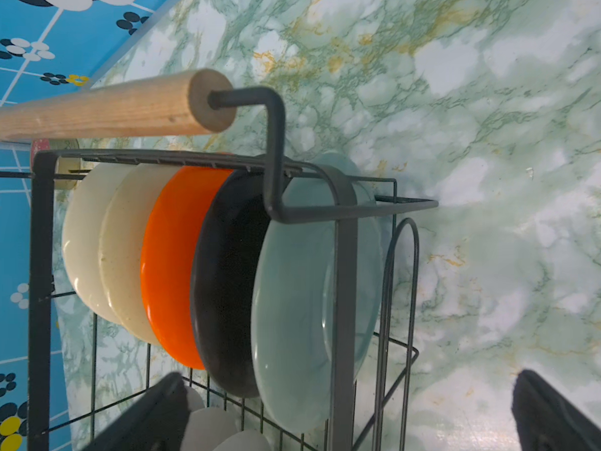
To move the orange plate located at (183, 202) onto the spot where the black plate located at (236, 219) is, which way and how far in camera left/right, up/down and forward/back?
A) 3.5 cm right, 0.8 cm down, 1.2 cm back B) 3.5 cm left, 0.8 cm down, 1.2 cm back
A)
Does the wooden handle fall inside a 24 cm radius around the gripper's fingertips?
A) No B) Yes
B)
